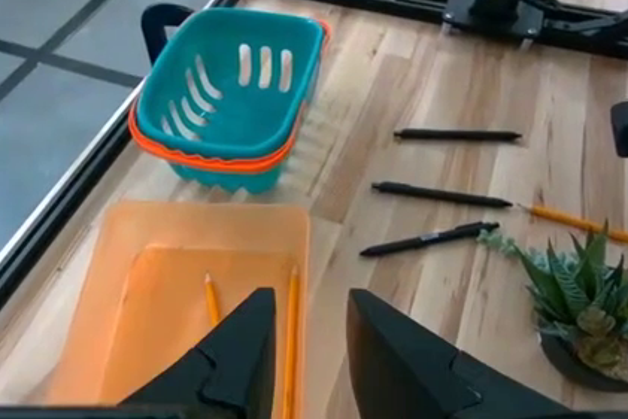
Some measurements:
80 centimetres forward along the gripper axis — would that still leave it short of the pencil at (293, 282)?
No
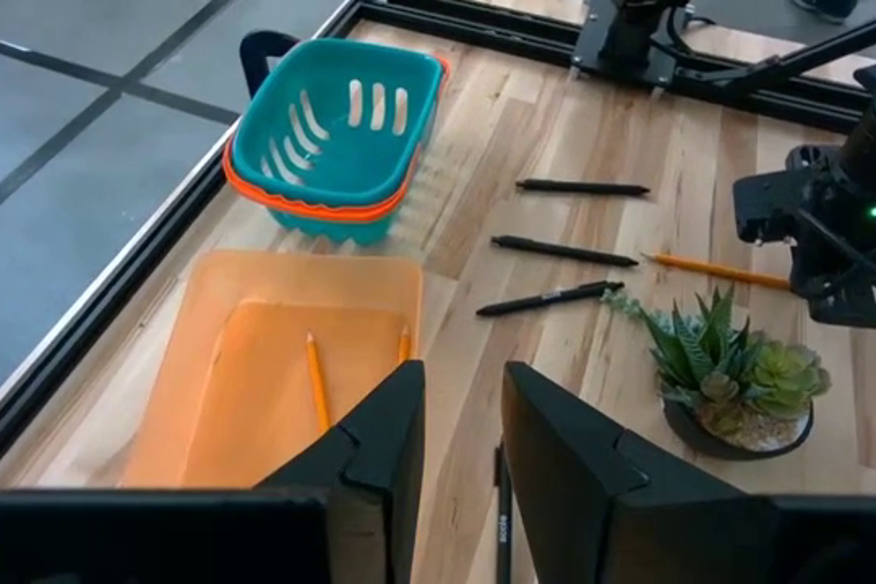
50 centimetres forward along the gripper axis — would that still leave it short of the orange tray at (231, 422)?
No
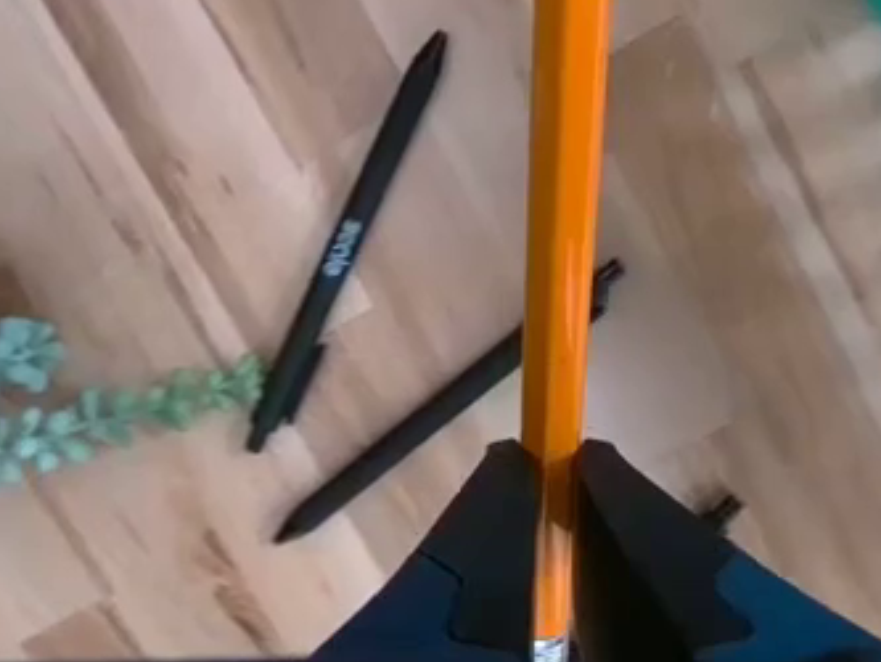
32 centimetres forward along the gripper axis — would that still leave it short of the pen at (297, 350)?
No
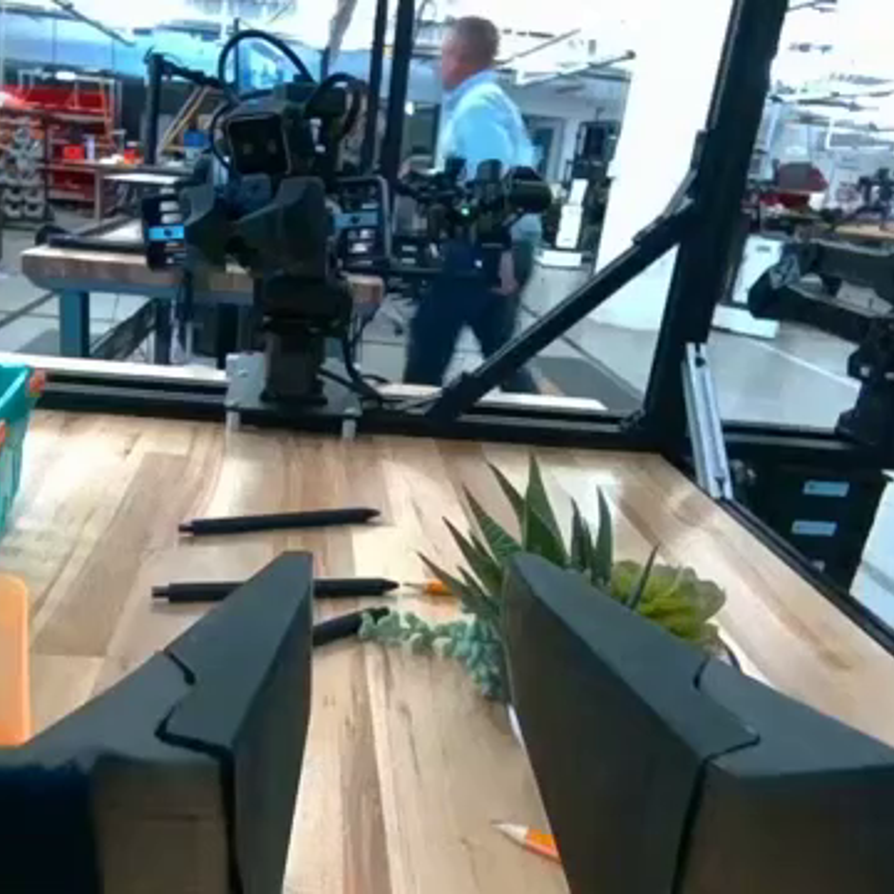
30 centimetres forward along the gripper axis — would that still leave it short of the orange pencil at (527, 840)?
No
